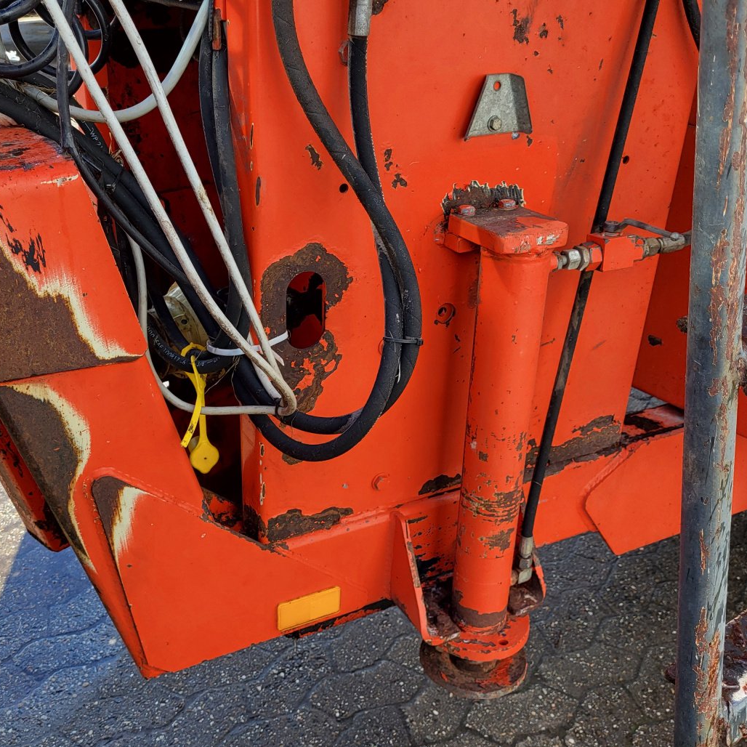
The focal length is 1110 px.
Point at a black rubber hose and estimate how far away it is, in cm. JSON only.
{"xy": [387, 360], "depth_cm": 125.6}
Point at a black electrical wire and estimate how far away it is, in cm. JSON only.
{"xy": [223, 168], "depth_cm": 120.5}
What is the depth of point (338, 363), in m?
1.368
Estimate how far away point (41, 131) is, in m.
1.182
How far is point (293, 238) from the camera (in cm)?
126.4
